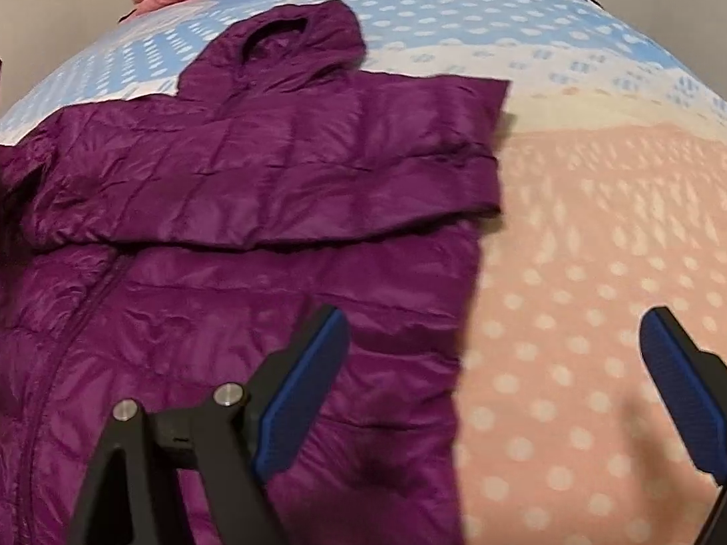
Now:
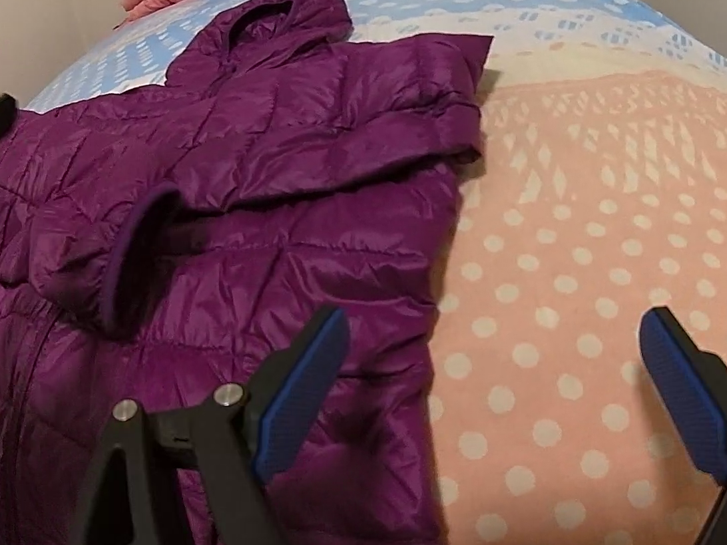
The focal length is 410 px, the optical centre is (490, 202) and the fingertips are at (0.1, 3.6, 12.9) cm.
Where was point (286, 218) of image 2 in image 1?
[312, 264]
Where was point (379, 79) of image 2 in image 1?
[401, 122]
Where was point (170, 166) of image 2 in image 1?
[188, 193]
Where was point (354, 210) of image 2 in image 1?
[381, 263]
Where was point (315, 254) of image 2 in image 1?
[345, 307]
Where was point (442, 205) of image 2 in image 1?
[466, 264]
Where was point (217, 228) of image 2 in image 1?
[241, 266]
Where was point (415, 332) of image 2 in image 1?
[444, 387]
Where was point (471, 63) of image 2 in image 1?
[490, 110]
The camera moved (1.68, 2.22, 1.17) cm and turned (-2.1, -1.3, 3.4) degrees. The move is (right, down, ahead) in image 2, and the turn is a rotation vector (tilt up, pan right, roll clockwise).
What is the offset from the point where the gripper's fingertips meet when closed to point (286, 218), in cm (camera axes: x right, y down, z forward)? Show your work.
Match in image 1: (312, 264)
Lens distortion: too large to triangulate
Estimated depth: about 18.4 cm
Right of the camera: about -10.1 cm
Down from the camera: about 0.8 cm
Offset = (right, down, depth) - fingertips = (-10.1, 0.8, 18.4) - (0.1, 3.6, 12.9) = (-10.2, -2.8, 5.5) cm
Between the fingers? no
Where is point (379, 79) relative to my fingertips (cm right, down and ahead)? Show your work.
Match in image 1: (401, 122)
Lens distortion: too large to triangulate
Estimated depth: about 27.4 cm
Right of the camera: about -7.9 cm
Down from the camera: about -8.8 cm
Offset = (right, down, depth) - fingertips = (-7.9, -8.8, 27.4) - (0.1, 3.6, 12.9) = (-8.0, -12.4, 14.5) cm
Between the fingers? no
